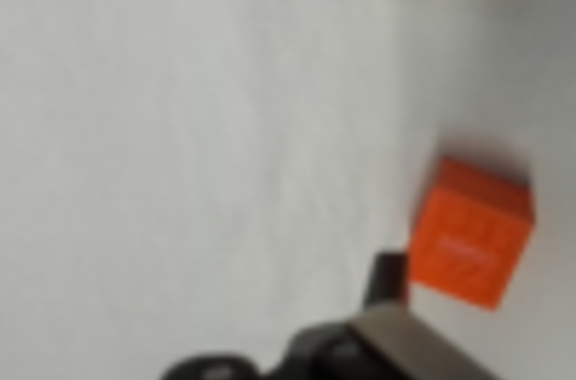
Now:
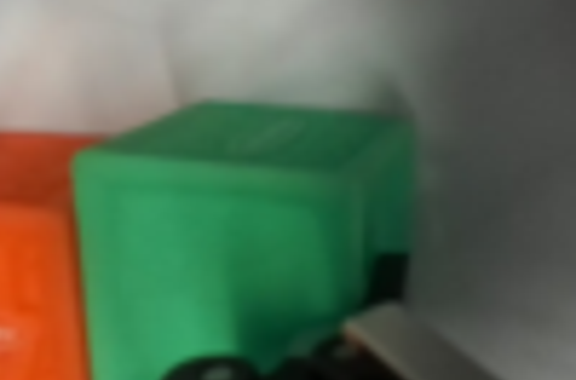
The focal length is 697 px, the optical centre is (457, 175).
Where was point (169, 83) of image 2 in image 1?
[441, 150]
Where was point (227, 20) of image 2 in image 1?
[471, 128]
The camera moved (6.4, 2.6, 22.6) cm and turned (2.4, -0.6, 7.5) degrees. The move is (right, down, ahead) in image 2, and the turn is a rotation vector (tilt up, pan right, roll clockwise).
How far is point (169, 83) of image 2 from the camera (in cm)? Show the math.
Match in image 1: (441, 150)
Lens distortion: small
Without the rotation = (441, 150) rotated by (-2.4, 0.6, -7.5) degrees = (447, 181)
Parallax in x = 447 - 169 = 278 px
Pixels from centre = 447 - 457 = -10 px
Depth = (focal length × move right - pixels from centre × move ahead) / parallax = (697 × 6.4 - (-10) × 22.6) / 278 = (4460.8 - (-226)) / 278 = 4686.8 / 278 = 16.9 cm
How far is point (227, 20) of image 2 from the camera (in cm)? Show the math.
Match in image 1: (471, 128)
Lens distortion: small
Without the rotation = (471, 128) rotated by (-2.4, 0.6, -7.5) degrees = (474, 155)
Parallax in x = 474 - 227 = 247 px
Pixels from centre = 474 - 457 = 17 px
Depth = (focal length × move right - pixels from centre × move ahead) / parallax = (697 × 6.4 - 17 × 22.6) / 247 = (4460.8 - 384.2) / 247 = 4076.6 / 247 = 16.5 cm
